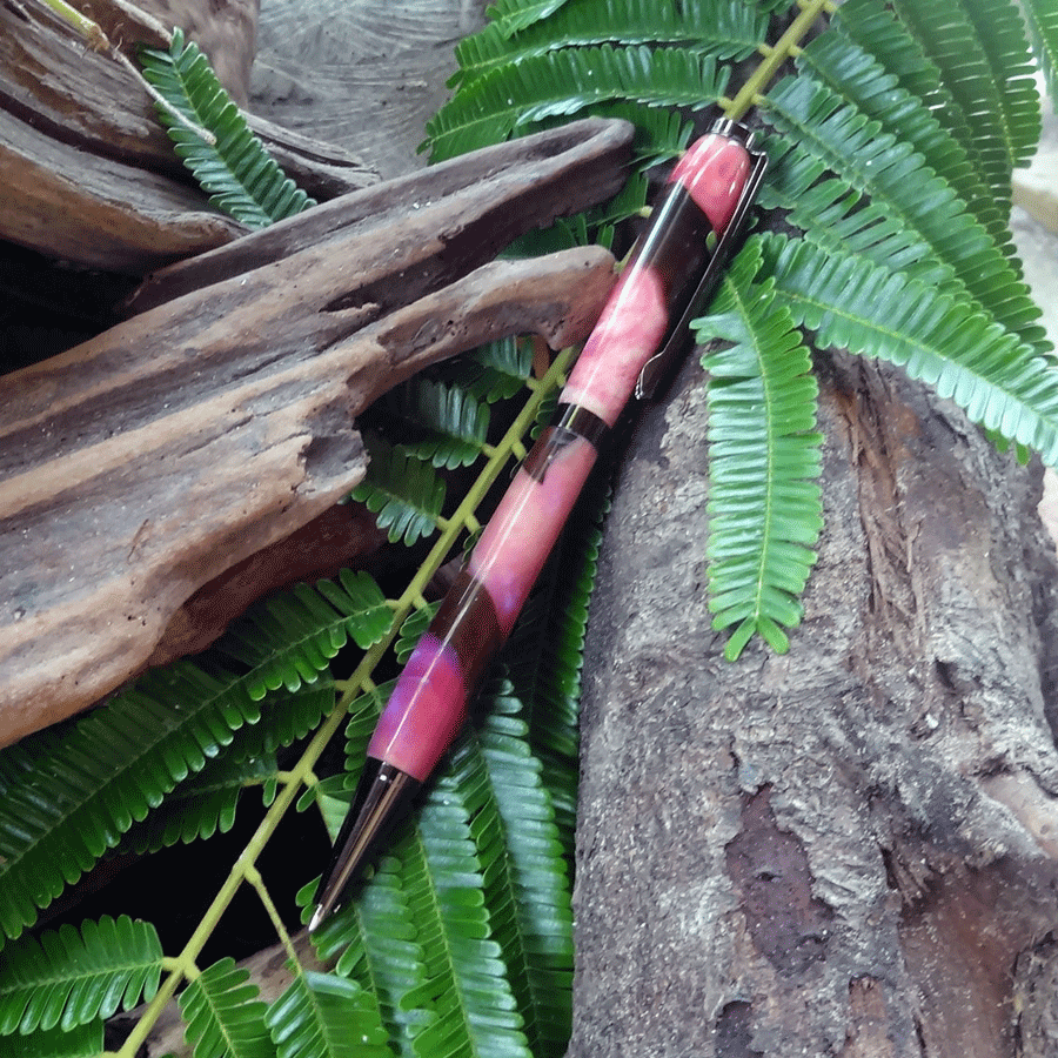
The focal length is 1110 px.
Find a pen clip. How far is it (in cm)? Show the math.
Position in the image: (711, 269)
Opposite edges: (650, 396), (751, 133)
Apparent span = √((751 − 650)² + (396 − 133)²) = 282 px
Actual span ≈ 4.3 cm
Distance = focal length × actual span ÷ apparent span = 1110 × 4.3 ÷ 282 = 16.9 cm
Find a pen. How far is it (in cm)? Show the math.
Position in the image: (550, 483)
Opposite edges: (309, 924), (744, 131)
Apparent span = √((744 − 309)² + (924 − 131)²) = 904 px
Actual span ≈ 13.1 cm
Distance = focal length × actual span ÷ apparent span = 1110 × 13.1 ÷ 904 = 16.1 cm
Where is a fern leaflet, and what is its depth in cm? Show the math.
Position in the image: (758, 466)
Opposite edges: (748, 254), (776, 649)
Apparent span = √((776 − 748)² + (649 − 254)²) = 396 px
Actual span ≈ 5.3 cm
Distance = focal length × actual span ÷ apparent span = 1110 × 5.3 ÷ 396 = 14.9 cm
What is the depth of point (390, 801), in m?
0.151
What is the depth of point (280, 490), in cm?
14.5
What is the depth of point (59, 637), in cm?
13.5
